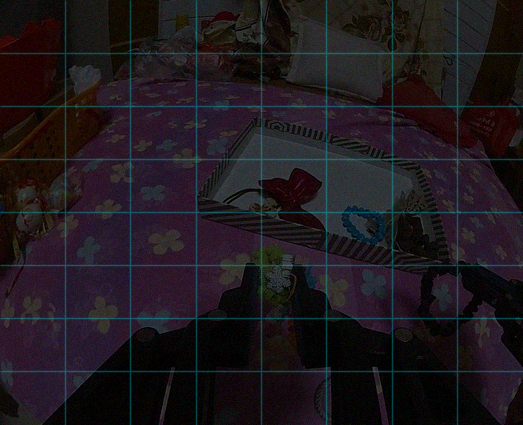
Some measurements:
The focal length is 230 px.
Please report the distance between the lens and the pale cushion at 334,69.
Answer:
The depth is 771 millimeters.
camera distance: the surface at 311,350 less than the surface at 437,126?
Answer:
Yes.
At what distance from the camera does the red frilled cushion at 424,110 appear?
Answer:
Roughly 638 millimeters.
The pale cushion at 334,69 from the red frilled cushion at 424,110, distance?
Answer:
382 millimeters
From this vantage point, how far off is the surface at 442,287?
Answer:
239 millimeters.
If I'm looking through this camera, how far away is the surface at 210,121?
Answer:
The depth is 464 millimeters.
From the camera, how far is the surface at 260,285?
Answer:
About 114 millimeters.
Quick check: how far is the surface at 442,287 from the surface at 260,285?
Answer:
283 millimeters
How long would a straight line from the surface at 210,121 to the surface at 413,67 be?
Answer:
My estimate is 986 millimeters.
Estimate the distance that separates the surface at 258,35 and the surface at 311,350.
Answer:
Best guess: 1037 millimeters.
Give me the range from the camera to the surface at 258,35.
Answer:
Estimated at 761 millimeters.
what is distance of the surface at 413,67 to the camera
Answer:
Approximately 766 millimeters.
